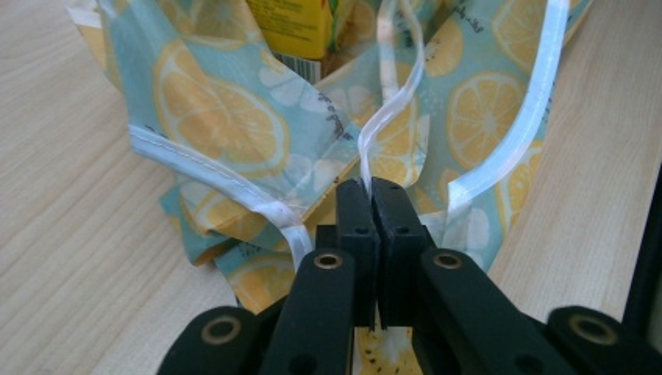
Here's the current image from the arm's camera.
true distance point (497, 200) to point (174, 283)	5.4 inches.
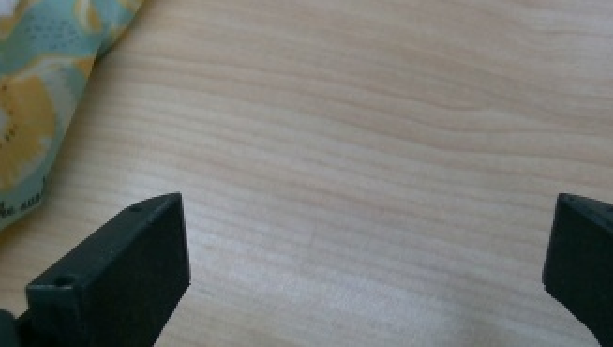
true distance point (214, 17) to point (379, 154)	4.1 inches.
